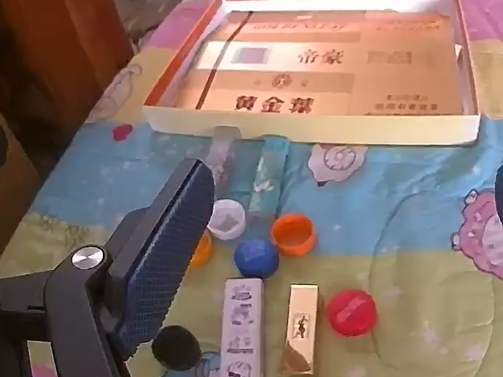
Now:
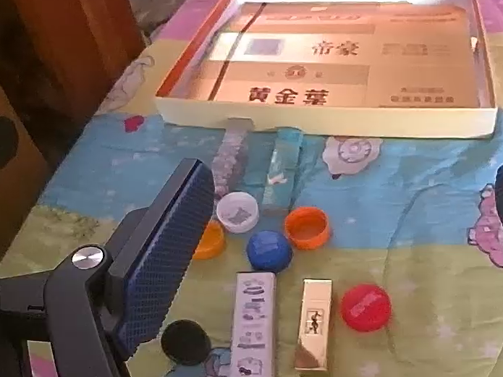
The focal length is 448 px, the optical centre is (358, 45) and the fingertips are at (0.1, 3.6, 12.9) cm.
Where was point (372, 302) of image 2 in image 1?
[358, 307]
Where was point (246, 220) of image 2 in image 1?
[234, 227]
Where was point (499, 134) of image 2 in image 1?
[482, 141]
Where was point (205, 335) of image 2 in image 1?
[195, 340]
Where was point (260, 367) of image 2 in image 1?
[249, 372]
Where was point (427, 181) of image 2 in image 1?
[411, 188]
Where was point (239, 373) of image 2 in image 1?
out of view
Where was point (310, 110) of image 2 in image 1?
[296, 118]
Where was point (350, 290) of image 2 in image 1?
[336, 295]
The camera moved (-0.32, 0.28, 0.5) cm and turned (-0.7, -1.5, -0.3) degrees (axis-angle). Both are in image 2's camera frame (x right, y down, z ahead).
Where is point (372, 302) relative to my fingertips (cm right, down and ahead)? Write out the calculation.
Match in image 1: (358, 307)
Lens distortion: too large to triangulate
Depth ≈ 23.1 cm
Right of the camera ≈ 0.8 cm
Down from the camera ≈ 15.1 cm
Offset = (right, down, depth) - fingertips = (0.8, 15.1, 23.1) - (0.1, 3.6, 12.9) = (0.7, 11.5, 10.2) cm
Is that point where the fingertips would close? no
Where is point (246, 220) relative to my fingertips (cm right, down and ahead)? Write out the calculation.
Match in image 1: (234, 227)
Lens distortion: too large to triangulate
Depth ≈ 29.1 cm
Right of the camera ≈ -7.9 cm
Down from the camera ≈ 12.3 cm
Offset = (right, down, depth) - fingertips = (-7.9, 12.3, 29.1) - (0.1, 3.6, 12.9) = (-8.0, 8.7, 16.2) cm
Is that point where the fingertips would close? no
